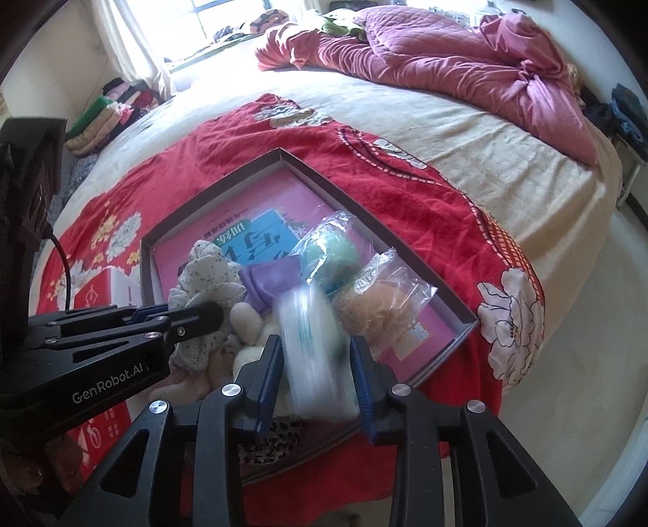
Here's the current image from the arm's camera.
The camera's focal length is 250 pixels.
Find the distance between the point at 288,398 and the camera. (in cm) 10.9
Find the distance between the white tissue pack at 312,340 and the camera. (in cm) 11.1
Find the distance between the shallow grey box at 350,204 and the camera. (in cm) 22.7
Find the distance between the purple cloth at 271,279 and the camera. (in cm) 15.1
